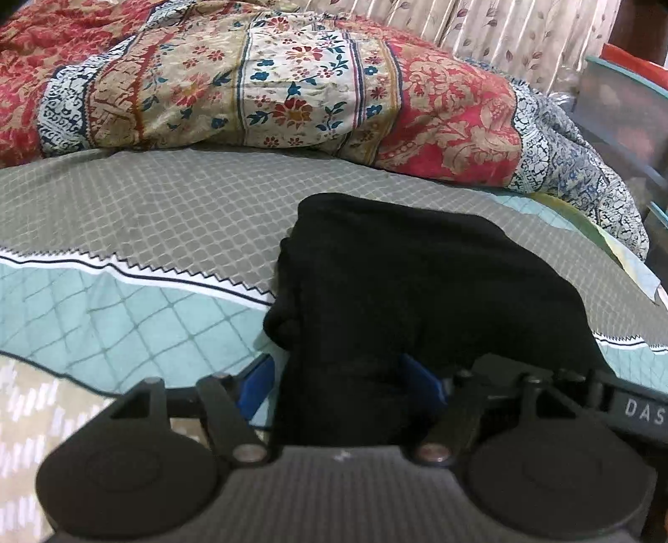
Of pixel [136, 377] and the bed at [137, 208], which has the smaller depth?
Pixel [136, 377]
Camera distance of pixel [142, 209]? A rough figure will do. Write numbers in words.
Twenty-three centimetres
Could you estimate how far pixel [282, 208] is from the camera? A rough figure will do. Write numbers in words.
Twenty-seven centimetres
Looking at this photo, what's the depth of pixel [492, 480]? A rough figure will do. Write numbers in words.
Five centimetres
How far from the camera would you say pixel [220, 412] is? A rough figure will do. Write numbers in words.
Seven centimetres
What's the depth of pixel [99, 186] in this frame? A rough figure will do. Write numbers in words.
Twenty-four centimetres
